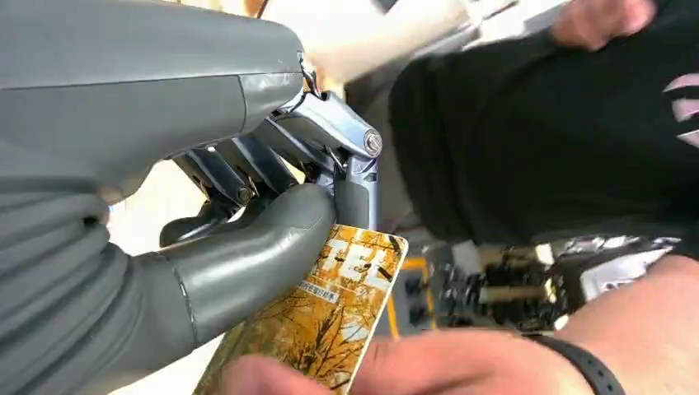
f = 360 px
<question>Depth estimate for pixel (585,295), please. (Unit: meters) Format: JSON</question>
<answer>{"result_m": 1.667}</answer>
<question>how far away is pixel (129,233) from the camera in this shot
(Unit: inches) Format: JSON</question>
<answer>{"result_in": 11.4}</answer>
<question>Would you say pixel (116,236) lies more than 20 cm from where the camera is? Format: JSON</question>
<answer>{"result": true}</answer>
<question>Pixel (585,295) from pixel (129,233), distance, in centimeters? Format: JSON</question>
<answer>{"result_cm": 193.7}</answer>
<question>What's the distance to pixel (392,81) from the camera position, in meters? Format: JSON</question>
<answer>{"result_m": 0.614}</answer>
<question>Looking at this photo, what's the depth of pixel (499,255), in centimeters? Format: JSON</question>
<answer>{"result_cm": 203.8}</answer>
